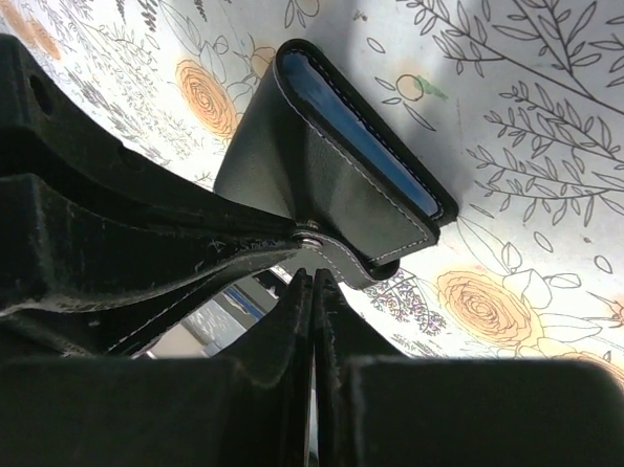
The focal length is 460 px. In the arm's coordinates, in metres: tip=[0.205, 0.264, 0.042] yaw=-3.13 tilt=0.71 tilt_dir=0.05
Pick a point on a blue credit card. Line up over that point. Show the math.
Blue credit card: at (314, 90)
Spot straight below the gripper: (357, 233)
Error right in the image ~ -0.023 m
Error up in the image ~ 0.046 m
Image right, in the arm's axes = (cos(yaw), sin(yaw)) = (cos(-3.13), sin(-3.13)) = (-1.000, -0.012)
Image up, in the arm's axes = (-sin(yaw), cos(yaw)) = (0.012, -1.000)
Move = error right * image right + error up * image up = -0.023 * (-1.000, -0.012) + 0.046 * (0.012, -1.000) = (0.024, -0.046) m
Target = tip + move = (0.205, 0.264) + (0.024, -0.046) = (0.229, 0.218) m
Distance to move = sqrt(0.024**2 + (-0.046)**2) = 0.052 m
Already lined up (within 0.02 m)? 0.052 >= 0.02, so no
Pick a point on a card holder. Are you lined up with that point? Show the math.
Card holder: at (320, 168)
Spot straight below the gripper: (357, 233)
Error right in the image ~ -0.016 m
Error up in the image ~ 0.024 m
Image right, in the arm's axes = (cos(yaw), sin(yaw)) = (cos(-3.13), sin(-3.13)) = (-1.000, -0.012)
Image up, in the arm's axes = (-sin(yaw), cos(yaw)) = (0.012, -1.000)
Move = error right * image right + error up * image up = -0.016 * (-1.000, -0.012) + 0.024 * (0.012, -1.000) = (0.016, -0.024) m
Target = tip + move = (0.205, 0.264) + (0.016, -0.024) = (0.221, 0.240) m
Distance to move = sqrt(0.016**2 + (-0.024)**2) = 0.029 m
Lined up (within 0.02 m)? 0.029 >= 0.02, so no
